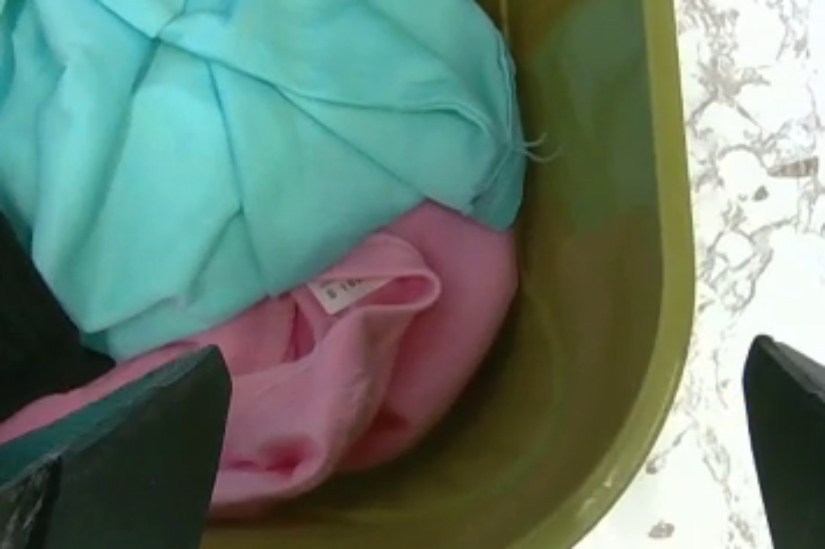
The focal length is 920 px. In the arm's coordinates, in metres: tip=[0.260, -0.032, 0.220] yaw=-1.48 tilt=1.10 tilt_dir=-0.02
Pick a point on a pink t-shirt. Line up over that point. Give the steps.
Pink t-shirt: pixel (375, 366)
Where the gripper would land: (391, 408)
Error right in the image: about -0.006 m
Error up in the image: about 0.012 m
Image right, in the arm's axes = (cos(yaw), sin(yaw)) = (cos(-1.48), sin(-1.48)) = (0.091, -0.996)
Image up, in the arm's axes = (-sin(yaw), cos(yaw)) = (0.996, 0.091)
Move = error right * image right + error up * image up = -0.006 * (0.091, -0.996) + 0.012 * (0.996, 0.091) = (0.011, 0.007) m
Target = tip + move = (0.260, -0.032) + (0.011, 0.007) = (0.271, -0.025) m
Length of the move = sqrt(0.011^2 + 0.007^2) = 0.013 m
Lined up to begin with (within 0.02 m)? 0.013 < 0.02, so yes
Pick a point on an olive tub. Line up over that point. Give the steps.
Olive tub: pixel (637, 298)
Where the gripper would land: (391, 408)
Error right in the image: about 0.049 m
Error up in the image: about 0.023 m
Image right, in the arm's axes = (cos(yaw), sin(yaw)) = (cos(-1.48), sin(-1.48)) = (0.091, -0.996)
Image up, in the arm's axes = (-sin(yaw), cos(yaw)) = (0.996, 0.091)
Move = error right * image right + error up * image up = 0.049 * (0.091, -0.996) + 0.023 * (0.996, 0.091) = (0.027, -0.047) m
Target = tip + move = (0.260, -0.032) + (0.027, -0.047) = (0.287, -0.079) m
Length of the move = sqrt(0.027^2 + (-0.047)^2) = 0.054 m
Lined up to begin with (within 0.02 m)? 0.054 >= 0.02, so no
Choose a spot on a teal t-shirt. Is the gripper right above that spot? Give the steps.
Teal t-shirt: pixel (203, 87)
Where the gripper would land: (391, 408)
Error right in the image: about -0.059 m
Error up in the image: about 0.090 m
Image right, in the arm's axes = (cos(yaw), sin(yaw)) = (cos(-1.48), sin(-1.48)) = (0.091, -0.996)
Image up, in the arm's axes = (-sin(yaw), cos(yaw)) = (0.996, 0.091)
Move = error right * image right + error up * image up = -0.059 * (0.091, -0.996) + 0.090 * (0.996, 0.091) = (0.084, 0.067) m
Target = tip + move = (0.260, -0.032) + (0.084, 0.067) = (0.344, 0.035) m
Length of the move = sqrt(0.084^2 + 0.067^2) = 0.107 m
Lined up (within 0.02 m)? 0.107 >= 0.02, so no
